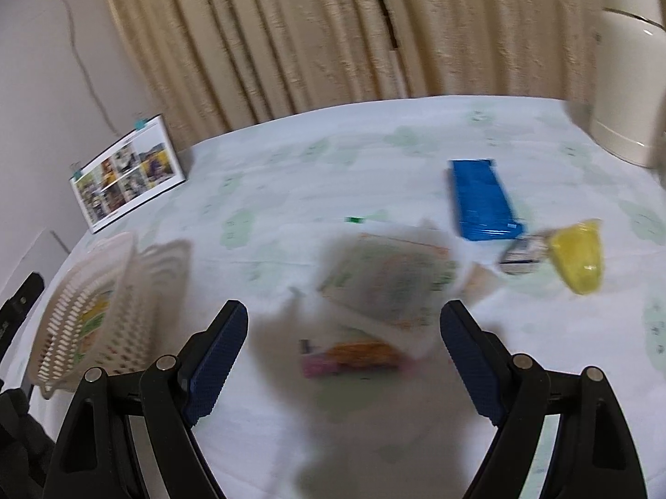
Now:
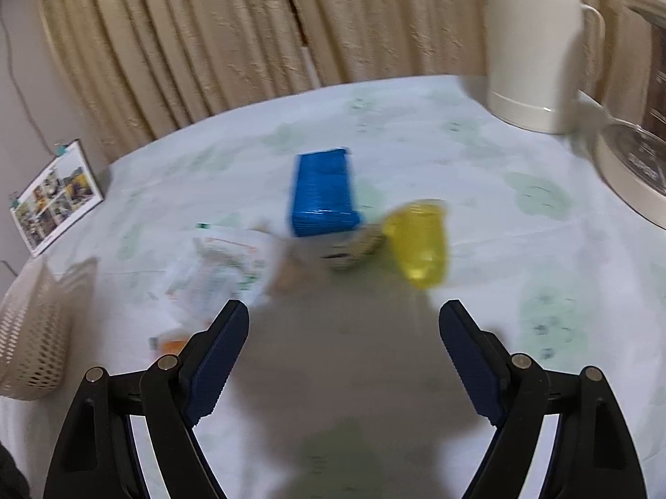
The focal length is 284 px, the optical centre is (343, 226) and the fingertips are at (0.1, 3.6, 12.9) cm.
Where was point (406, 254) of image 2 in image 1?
[572, 265]
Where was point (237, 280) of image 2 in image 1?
[430, 280]
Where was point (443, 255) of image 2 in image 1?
[599, 267]
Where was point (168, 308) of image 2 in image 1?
[323, 306]
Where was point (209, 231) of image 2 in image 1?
[367, 226]
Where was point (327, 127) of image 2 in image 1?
[456, 136]
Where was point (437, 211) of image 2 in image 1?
[596, 230]
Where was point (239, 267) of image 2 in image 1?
[429, 267]
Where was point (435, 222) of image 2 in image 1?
[594, 239]
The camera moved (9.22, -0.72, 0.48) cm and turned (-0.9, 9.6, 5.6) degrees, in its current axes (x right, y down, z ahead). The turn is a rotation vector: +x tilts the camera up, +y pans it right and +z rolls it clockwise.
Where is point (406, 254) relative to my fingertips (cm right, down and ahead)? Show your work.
Match in image 1: (572, 265)
Lens distortion: too large to triangulate
Depth ≈ 15.6 cm
Right of the camera ≈ 3.6 cm
Down from the camera ≈ 1.6 cm
Offset = (right, down, depth) - fingertips = (3.6, 1.6, 15.6) - (0.1, 3.6, 12.9) = (3.5, -2.0, 2.7) cm
Between the fingers? no
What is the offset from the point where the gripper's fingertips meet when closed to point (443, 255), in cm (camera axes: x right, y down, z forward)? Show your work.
Match in image 1: (599, 267)
Lens distortion: too large to triangulate
Depth ≈ 14.9 cm
Right of the camera ≈ 5.5 cm
Down from the camera ≈ 1.6 cm
Offset = (right, down, depth) - fingertips = (5.5, 1.6, 14.9) - (0.1, 3.6, 12.9) = (5.4, -2.0, 2.0) cm
Between the fingers? no
